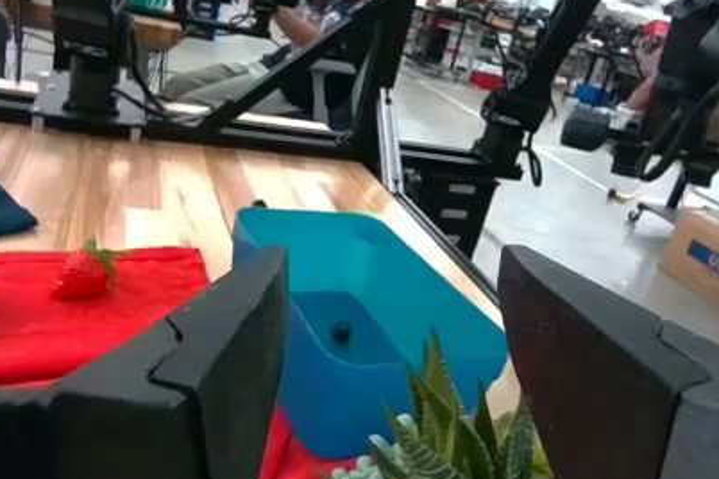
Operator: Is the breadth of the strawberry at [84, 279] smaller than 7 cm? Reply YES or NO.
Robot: YES
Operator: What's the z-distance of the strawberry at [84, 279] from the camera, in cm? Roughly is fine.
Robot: 40 cm
